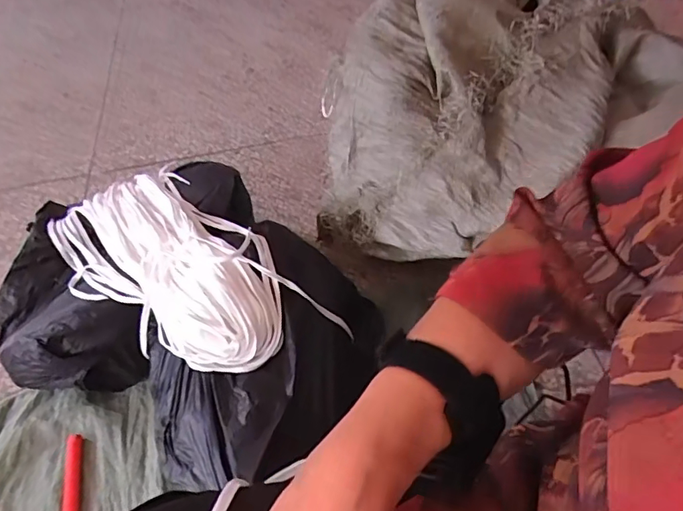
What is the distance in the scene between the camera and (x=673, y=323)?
178mm

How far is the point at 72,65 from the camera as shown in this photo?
5.124ft

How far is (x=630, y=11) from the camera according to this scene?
849 millimetres

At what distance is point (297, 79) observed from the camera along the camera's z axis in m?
1.461

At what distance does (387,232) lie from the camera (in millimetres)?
856

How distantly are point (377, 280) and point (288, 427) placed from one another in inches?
14.79

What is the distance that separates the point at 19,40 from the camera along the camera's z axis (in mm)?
1588

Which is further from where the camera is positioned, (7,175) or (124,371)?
(7,175)

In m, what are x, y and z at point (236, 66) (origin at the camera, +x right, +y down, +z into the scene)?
(-0.316, -0.567, 1.532)

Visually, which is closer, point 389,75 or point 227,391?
point 227,391

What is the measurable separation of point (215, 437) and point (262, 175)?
2.369 ft

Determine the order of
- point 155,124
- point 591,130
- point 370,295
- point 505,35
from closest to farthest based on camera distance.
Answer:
point 591,130, point 505,35, point 370,295, point 155,124

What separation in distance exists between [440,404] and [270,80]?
1.344 metres

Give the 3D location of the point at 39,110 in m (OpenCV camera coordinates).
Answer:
(-0.856, -0.413, 1.451)

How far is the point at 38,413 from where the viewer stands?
33.68 inches

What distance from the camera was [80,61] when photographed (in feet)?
5.163

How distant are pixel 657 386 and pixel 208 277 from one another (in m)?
0.607

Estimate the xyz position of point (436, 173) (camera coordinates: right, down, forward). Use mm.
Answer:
(147, -127, 789)

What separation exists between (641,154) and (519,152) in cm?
51.7

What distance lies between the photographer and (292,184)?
1203 millimetres

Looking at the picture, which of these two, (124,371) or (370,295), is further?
(370,295)

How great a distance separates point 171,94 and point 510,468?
1.392 metres

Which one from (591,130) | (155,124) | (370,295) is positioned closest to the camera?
(591,130)
